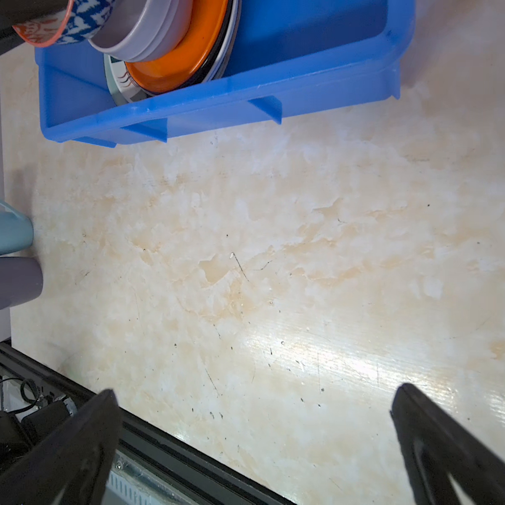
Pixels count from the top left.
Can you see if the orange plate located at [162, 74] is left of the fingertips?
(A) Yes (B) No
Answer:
A
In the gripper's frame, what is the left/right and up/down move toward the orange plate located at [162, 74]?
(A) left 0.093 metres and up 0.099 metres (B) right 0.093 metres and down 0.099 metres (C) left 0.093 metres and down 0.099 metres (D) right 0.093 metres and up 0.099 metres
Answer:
A
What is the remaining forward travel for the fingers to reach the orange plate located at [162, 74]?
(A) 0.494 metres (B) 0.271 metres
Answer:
B
